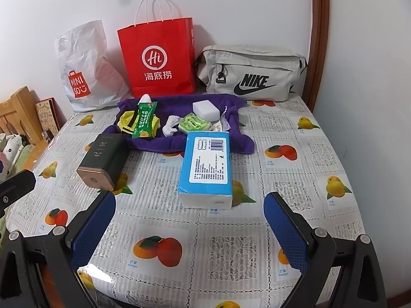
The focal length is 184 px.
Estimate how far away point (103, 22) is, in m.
0.564
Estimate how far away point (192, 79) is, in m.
0.613
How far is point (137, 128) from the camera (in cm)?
46.8
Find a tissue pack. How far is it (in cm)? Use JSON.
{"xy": [205, 164], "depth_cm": 32.6}
